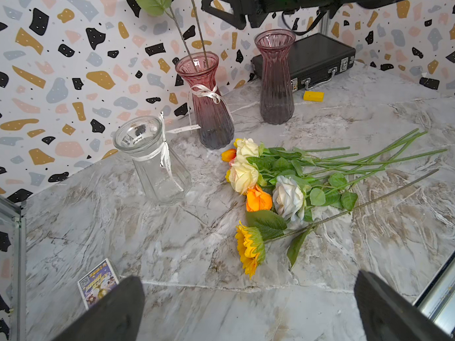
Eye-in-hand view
Suppose a haze effect is added that grows stronger toward the bottom of the picture; which of the sunflower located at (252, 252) or the orange bloom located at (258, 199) looks hazier? -> The sunflower.
Ranked by vertical place in the image, with rank 1 nearest the top edge, which of the orange bloom or the sunflower has the lower-numbered rank? -> The orange bloom.
